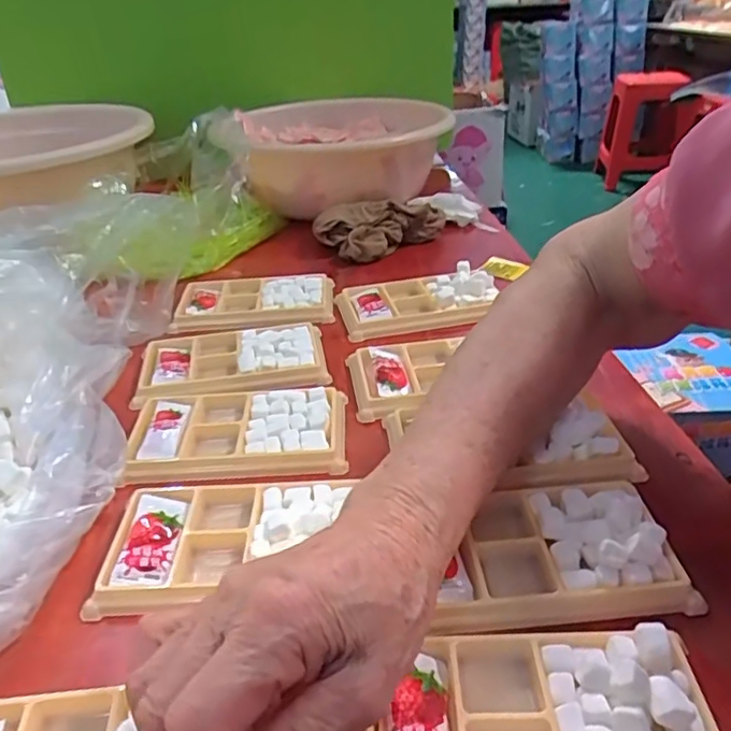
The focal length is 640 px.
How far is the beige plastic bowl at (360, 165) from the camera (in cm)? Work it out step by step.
Edges: (248, 153), (453, 126)
Actual size ≈ 25.2 cm
Size in the image = sqrt((453 - 248)^2 + (153 - 126)^2) = 207 px
Depth = focal length * actual size / size in the image = 640 * 25.2 / 207 = 77.9 cm
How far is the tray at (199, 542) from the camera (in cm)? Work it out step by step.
Edges: (81, 618), (352, 480)
Actual size ≈ 15.4 cm
Size in the image = sqrt((352 - 81)^2 + (618 - 480)^2) = 304 px
Depth = focal length * actual size / size in the image = 640 * 15.4 / 304 = 32.4 cm
